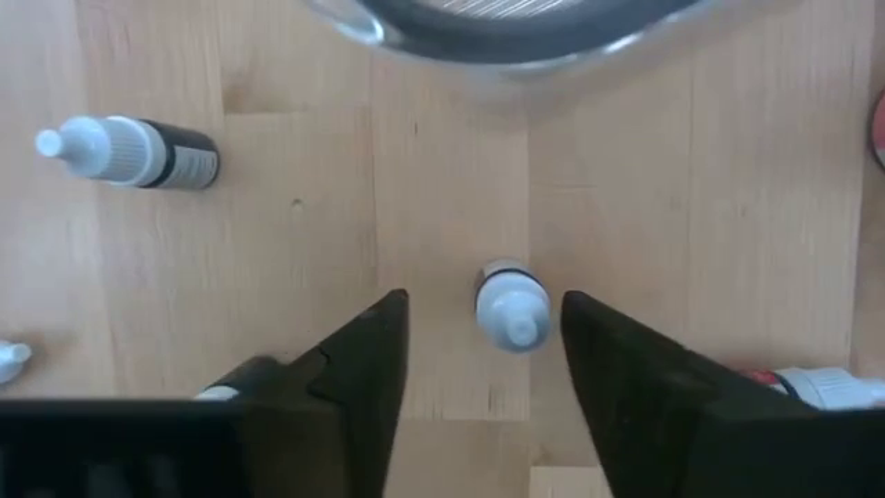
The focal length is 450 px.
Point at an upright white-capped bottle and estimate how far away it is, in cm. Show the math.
Position in the image: (513, 307)
Edge pixels: (513, 267), (513, 352)
Apparent size = 352 - 267 = 85 px
True size ≈ 2.1 cm
Distance = focal length × true size / apparent size = 450 × 2.1 / 85 = 11.1 cm
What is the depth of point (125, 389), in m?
0.146
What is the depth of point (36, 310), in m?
0.146
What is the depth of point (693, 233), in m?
0.129
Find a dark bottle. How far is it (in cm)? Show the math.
Position in the image: (132, 152)
Edge pixels: (123, 186), (131, 117)
Apparent size = √((131 - 123)² + (186 - 117)²) = 69 px
True size ≈ 1.7 cm
Distance = focal length × true size / apparent size = 450 × 1.7 / 69 = 11.1 cm
